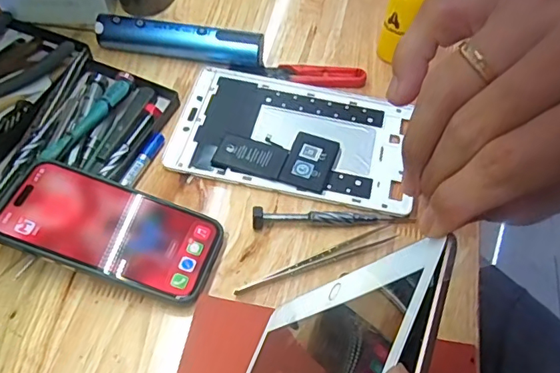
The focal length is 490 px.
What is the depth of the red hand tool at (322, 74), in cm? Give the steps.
Opposite edges: (266, 73), (367, 79)
True span across the line of sight ≈ 9.6 cm
Span in pixels = √((367 - 266)² + (79 - 73)²) = 101 px
Distance from the camera = focal length · true span / span in pixels = 490 · 9.6 / 101 = 46.6 cm
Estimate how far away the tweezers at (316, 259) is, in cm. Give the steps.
Opposite edges: (233, 293), (397, 233)
True span across the line of sight ≈ 13.1 cm
Span in pixels = √((397 - 233)² + (293 - 233)²) = 175 px
Distance from the camera = focal length · true span / span in pixels = 490 · 13.1 / 175 = 36.7 cm
